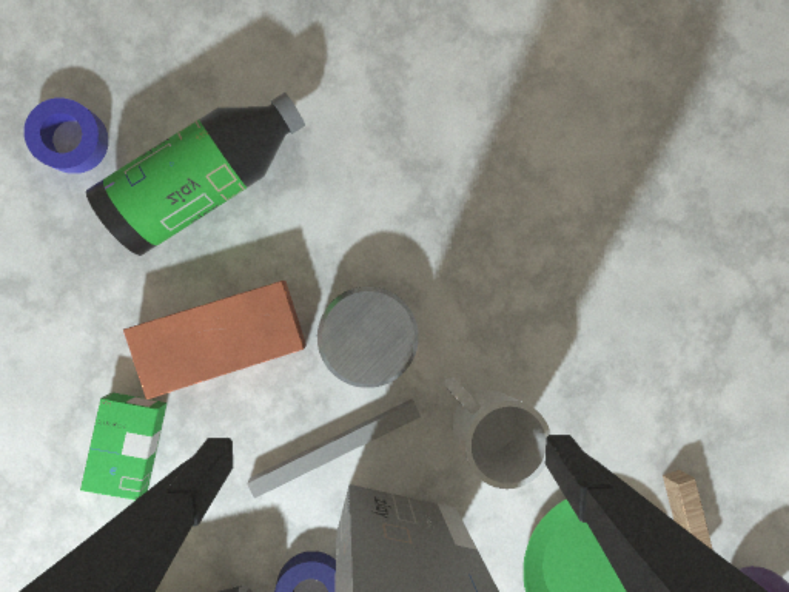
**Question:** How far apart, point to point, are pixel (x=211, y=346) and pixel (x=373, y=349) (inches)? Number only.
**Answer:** 5.2

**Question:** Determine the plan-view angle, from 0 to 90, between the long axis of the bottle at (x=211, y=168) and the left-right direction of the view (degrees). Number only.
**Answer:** 34

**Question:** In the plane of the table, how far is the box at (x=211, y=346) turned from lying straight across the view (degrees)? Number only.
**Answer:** 17

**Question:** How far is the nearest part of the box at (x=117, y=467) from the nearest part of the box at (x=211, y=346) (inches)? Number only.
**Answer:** 0.3

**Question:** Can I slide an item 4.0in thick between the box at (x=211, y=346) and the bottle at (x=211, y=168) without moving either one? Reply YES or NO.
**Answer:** NO.

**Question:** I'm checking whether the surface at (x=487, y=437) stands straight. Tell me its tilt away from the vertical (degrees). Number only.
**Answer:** 90

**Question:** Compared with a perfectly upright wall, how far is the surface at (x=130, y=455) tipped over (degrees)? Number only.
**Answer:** 90

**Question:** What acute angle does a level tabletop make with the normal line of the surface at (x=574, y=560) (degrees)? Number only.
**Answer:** 90

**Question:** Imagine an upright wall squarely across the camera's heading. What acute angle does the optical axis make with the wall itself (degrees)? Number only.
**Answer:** 6

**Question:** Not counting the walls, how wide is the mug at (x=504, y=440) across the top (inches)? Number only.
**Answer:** 2.4

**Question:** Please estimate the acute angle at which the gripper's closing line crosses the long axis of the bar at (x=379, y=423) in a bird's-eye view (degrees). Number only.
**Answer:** 25

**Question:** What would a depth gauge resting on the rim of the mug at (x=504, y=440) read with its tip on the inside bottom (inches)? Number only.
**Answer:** 2.5

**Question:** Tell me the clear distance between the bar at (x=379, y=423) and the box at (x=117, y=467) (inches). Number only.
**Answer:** 3.2

